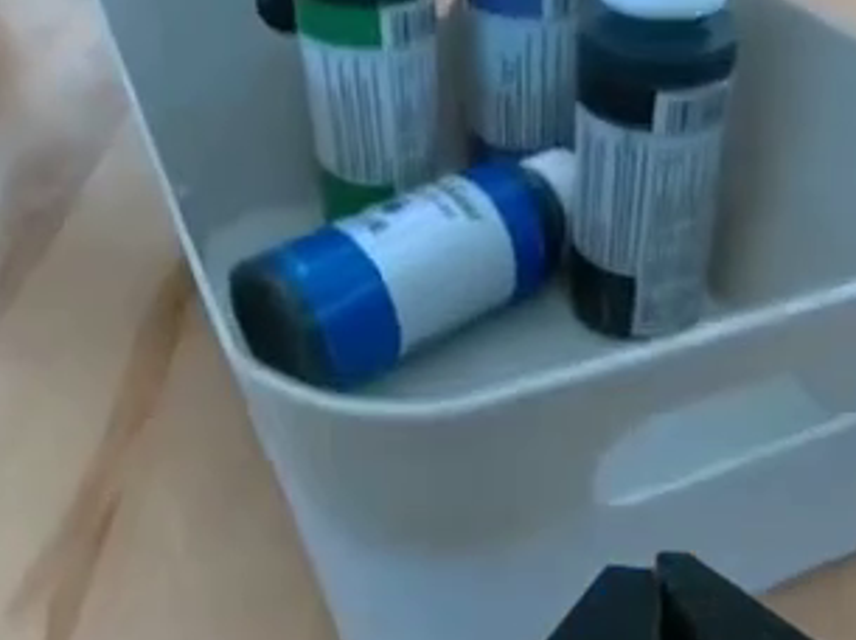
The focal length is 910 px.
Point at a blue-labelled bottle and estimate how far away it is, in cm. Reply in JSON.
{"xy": [422, 262], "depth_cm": 20.5}
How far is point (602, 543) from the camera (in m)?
0.141
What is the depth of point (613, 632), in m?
0.081
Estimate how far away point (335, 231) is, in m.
0.205
